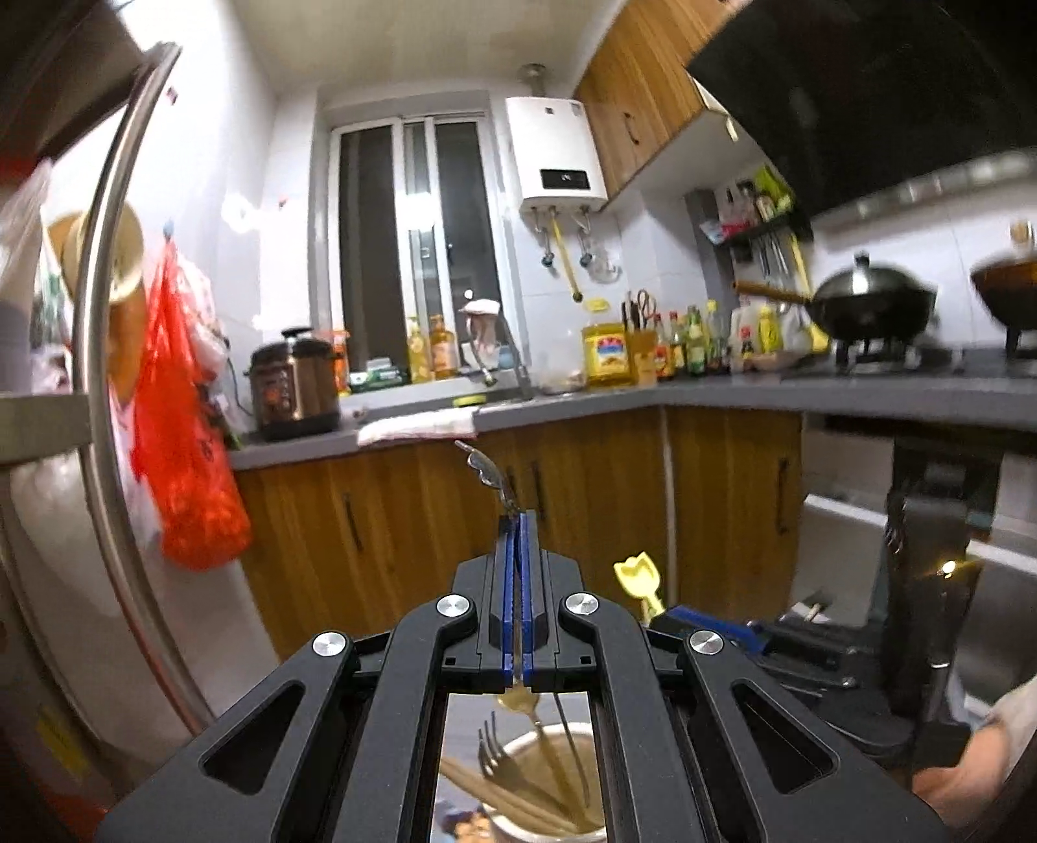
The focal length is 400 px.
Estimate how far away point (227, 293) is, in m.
0.932
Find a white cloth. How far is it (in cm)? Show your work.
Pixel: (419, 425)
Edges: (357, 431), (473, 421)
Size in pixels = √((473 - 357)² + (431 - 421)²) = 116 px
True size ≈ 26.7 cm
Distance from the camera = focal length · true size / size in pixels = 400 · 26.7 / 116 = 92.1 cm
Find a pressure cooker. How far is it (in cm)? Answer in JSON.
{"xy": [295, 383], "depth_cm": 92.9}
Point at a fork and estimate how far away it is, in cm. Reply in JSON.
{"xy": [496, 753], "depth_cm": 15.7}
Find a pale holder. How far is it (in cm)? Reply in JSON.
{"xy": [551, 740], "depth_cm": 16.9}
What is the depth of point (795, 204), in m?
0.811
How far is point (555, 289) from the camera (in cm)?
149.9
